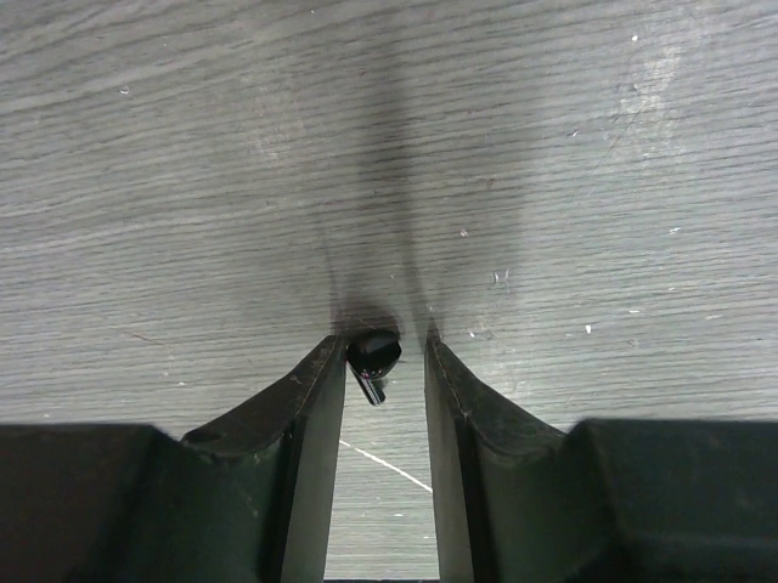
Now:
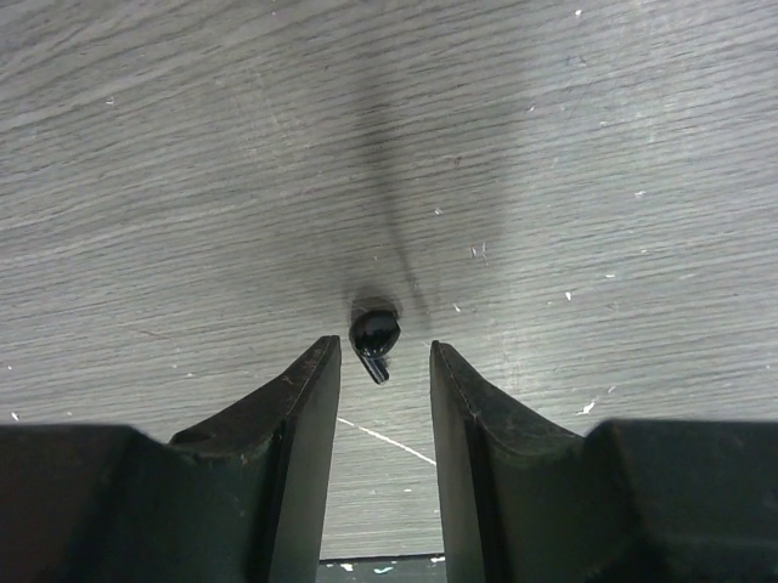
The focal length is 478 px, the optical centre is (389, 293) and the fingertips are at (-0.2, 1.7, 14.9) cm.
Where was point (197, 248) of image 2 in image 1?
[203, 252]
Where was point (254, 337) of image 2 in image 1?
[254, 349]
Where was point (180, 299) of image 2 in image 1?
[179, 304]
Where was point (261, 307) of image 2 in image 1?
[265, 319]
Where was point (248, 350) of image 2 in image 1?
[246, 362]
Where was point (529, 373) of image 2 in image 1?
[538, 404]
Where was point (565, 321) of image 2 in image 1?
[582, 354]
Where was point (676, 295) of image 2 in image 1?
[699, 336]
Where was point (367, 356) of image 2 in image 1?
[365, 377]
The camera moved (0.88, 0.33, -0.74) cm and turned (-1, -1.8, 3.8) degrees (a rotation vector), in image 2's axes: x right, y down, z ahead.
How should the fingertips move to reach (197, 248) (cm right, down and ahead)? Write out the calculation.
In image 1: (203, 252)
Lens distortion: small
Corrected for the turn = (203, 252) rotated by (1, 1.8, -3.8) degrees = (217, 256)
Parallax in x = 217 − 197 = 20 px
Pixels from centre = 217 − 389 = -172 px
Depth = (focal length × move right − pixels from centre × move ahead) / parallax = (478 × 0.88 − (-172) × (-0.74)) / 20 = (420.64 − 127.28) / 20 = 293.36 / 20 = 14.7 cm
Right of the camera = (x − centre x) × depth / focal length = (197 − 389) × 14.7 / 478 = -5.9 cm
Down from the camera = (y − centre y) × depth / focal length = (248 − 293) × 14.7 / 478 = -1.4 cm
From the fingertips = (right, down, depth) − fingertips = (-5.9, -1.4, 14.7) − (-0.2, 1.7, 14.9) = (-5.7, -3.1, -0.2) cm
If I closed now, would that point be between the fingertips? no
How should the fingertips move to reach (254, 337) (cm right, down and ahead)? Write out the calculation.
In image 1: (254, 349)
Lens distortion: small
Corrected for the turn = (254, 349) rotated by (1, 1.8, -3.8) degrees = (274, 348)
Parallax in x = 274 − 254 = 20 px
Pixels from centre = 274 − 389 = -115 px
Depth = (focal length × move right − pixels from centre × move ahead) / parallax = (478 × 0.88 − (-115) × (-0.74)) / 20 = (420.64 − 85.1) / 20 = 335.54 / 20 = 16.8 cm
Right of the camera = (x − centre x) × depth / focal length = (254 − 389) × 16.8 / 478 = -4.7 cm
Down from the camera = (y − centre y) × depth / focal length = (337 − 293) × 16.8 / 478 = 1.5 cm
From the fingertips = (right, down, depth) − fingertips = (-4.7, 1.5, 16.8) − (-0.2, 1.7, 14.9) = (-4.5, -0.2, 1.9) cm
If I closed now, would that point be between the fingertips? maybe
